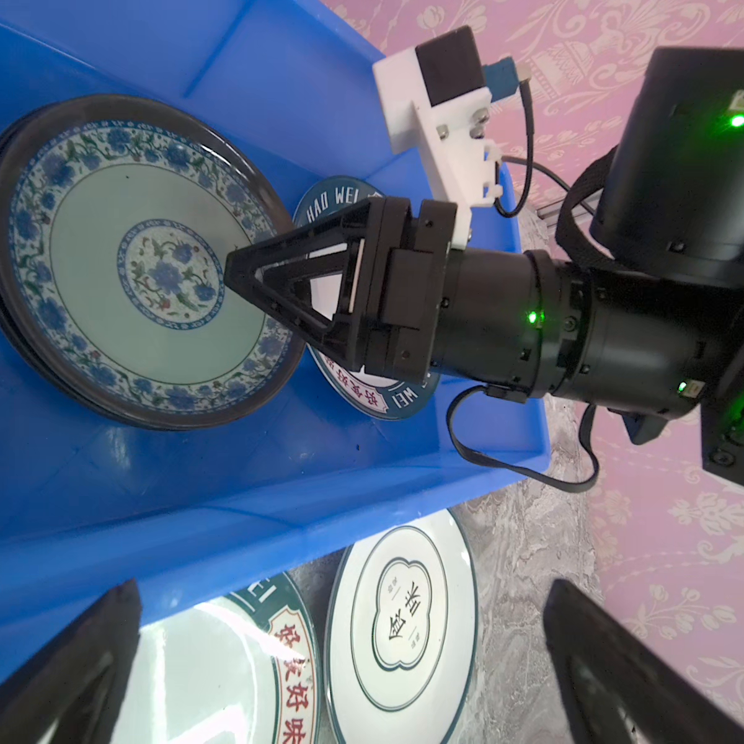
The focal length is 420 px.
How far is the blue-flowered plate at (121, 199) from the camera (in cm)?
18.8
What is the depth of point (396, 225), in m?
0.162
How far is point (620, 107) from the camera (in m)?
0.522
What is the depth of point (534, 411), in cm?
33.3
